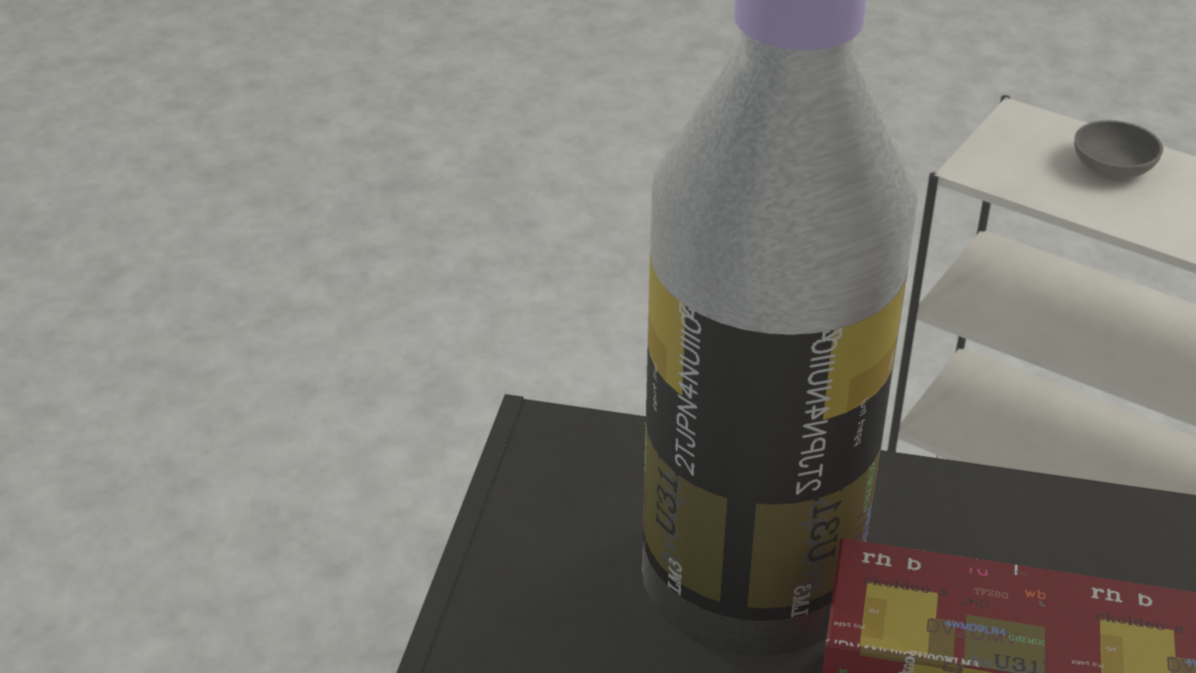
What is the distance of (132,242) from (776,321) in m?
2.686

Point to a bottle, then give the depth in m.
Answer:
[770, 331], 0.400 m

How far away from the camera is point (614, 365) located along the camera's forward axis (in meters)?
2.675

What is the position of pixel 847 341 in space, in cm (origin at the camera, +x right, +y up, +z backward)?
(6.1, -0.1, -40.6)

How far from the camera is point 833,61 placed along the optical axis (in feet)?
1.240

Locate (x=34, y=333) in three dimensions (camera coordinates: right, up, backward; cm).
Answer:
(-93.0, 0.5, -273.8)

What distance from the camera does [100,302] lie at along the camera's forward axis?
2.801m

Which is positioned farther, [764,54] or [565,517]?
[565,517]

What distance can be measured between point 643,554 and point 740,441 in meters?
0.081

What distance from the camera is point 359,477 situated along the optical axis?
2.475 metres

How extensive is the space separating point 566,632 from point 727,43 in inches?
121.86

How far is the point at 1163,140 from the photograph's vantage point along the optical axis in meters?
3.194

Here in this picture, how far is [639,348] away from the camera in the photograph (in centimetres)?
270.8

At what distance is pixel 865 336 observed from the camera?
40.9cm

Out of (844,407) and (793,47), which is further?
(844,407)

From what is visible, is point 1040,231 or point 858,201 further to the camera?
point 1040,231

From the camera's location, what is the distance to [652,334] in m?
0.434

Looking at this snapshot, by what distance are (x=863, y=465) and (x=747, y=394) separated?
49 millimetres
